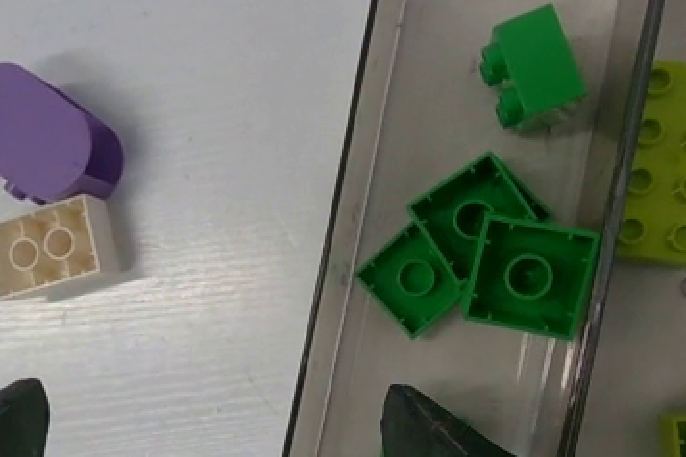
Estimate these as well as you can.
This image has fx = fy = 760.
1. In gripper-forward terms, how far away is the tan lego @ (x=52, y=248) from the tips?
12.5 cm
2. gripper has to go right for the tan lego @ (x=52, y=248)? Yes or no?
no
